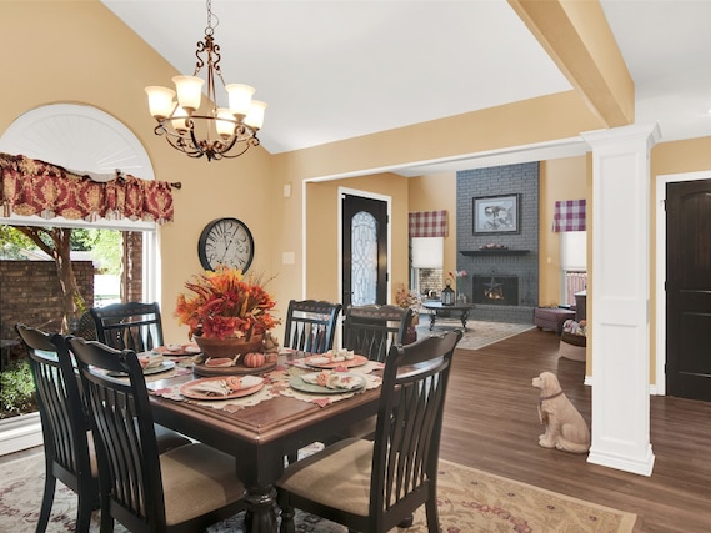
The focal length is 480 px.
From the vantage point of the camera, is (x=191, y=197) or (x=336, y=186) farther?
(x=336, y=186)

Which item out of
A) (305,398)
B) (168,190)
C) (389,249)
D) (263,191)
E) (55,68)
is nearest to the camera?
(305,398)

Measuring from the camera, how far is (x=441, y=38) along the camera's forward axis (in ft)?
10.8

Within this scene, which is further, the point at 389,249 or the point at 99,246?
the point at 389,249

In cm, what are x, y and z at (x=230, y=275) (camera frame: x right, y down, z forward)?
(-58, 4, 221)

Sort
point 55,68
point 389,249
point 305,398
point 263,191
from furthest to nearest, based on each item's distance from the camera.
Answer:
point 389,249, point 263,191, point 55,68, point 305,398

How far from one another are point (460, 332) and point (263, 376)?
946 mm

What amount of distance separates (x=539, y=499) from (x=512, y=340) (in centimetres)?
511

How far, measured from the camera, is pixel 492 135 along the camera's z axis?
12.3 ft

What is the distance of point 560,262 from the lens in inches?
357

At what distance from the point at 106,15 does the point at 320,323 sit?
3.02 metres

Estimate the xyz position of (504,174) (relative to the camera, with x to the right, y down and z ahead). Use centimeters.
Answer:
(301, -187, 969)

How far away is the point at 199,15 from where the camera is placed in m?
3.60

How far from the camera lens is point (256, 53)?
383cm

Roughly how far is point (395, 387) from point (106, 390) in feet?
3.20

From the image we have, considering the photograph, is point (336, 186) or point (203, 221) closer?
point (203, 221)

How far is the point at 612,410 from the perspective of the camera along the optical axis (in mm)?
2995

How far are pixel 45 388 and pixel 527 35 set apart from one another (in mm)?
3308

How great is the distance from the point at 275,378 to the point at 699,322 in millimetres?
4034

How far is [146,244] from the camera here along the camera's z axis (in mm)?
4223

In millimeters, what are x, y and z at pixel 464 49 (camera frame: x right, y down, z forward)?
(754, -1509, 3322)

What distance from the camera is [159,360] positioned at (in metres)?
2.41

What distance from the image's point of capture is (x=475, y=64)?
3406 millimetres
